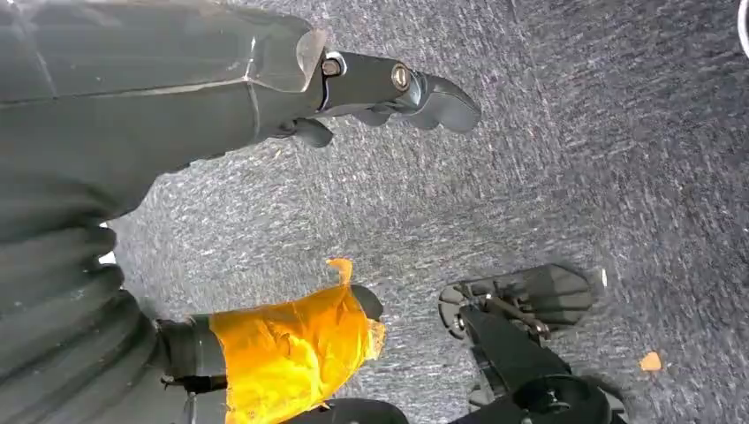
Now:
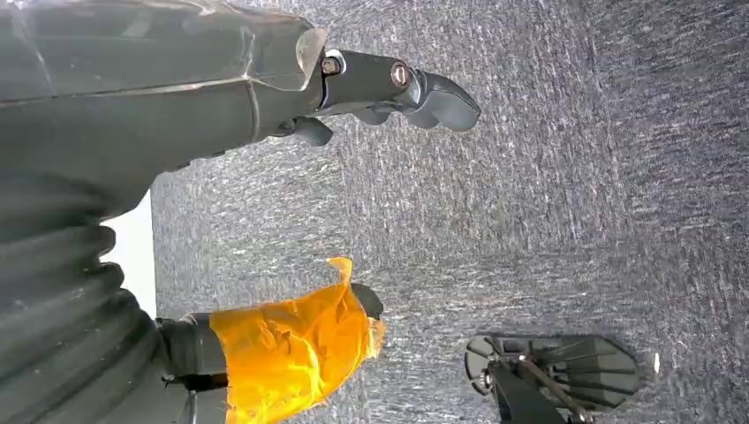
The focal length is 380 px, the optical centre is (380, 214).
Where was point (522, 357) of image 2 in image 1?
[489, 295]
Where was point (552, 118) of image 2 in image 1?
[484, 71]
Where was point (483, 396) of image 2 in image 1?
[461, 340]
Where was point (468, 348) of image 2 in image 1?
[440, 299]
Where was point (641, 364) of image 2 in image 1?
[592, 281]
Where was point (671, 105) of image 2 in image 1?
[585, 43]
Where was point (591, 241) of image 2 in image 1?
[535, 180]
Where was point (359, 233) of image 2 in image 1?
[323, 212]
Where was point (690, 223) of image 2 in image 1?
[615, 148]
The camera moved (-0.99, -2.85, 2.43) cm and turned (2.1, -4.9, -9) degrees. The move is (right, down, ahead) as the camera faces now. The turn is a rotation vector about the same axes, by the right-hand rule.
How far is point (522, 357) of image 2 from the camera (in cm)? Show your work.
Same point in image 1: (489, 295)
Lens distortion: small
Corrected for the turn = (489, 295) rotated by (-2.1, 4.9, 9) degrees = (510, 331)
Disparity in y = 331 − 357 = -26 px
Pixels from centre = 331 − 214 = 117 px
Depth = (focal length × move down − pixels from centre × move ahead) ÷ disparity = (380 × (-2.85) − 117 × 2.43) ÷ (-26) = (-1083 − 284.31) ÷ (-26) = -1367.31 ÷ (-26) = 52.6 cm
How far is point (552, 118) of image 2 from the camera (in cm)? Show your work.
Same point in image 1: (484, 71)
Lens distortion: small
Corrected for the turn = (484, 71) rotated by (-2.1, 4.9, 9) degrees = (539, 103)
Disparity in y = 103 − 118 = -15 px
Pixels from centre = 103 − 214 = -111 px
Depth = (focal length × move down − pixels from centre × move ahead) ÷ disparity = (380 × (-2.85) − (-111) × 2.43) ÷ (-15) = (-1083 − (-269.73)) ÷ (-15) = -813.27 ÷ (-15) = 54.2 cm
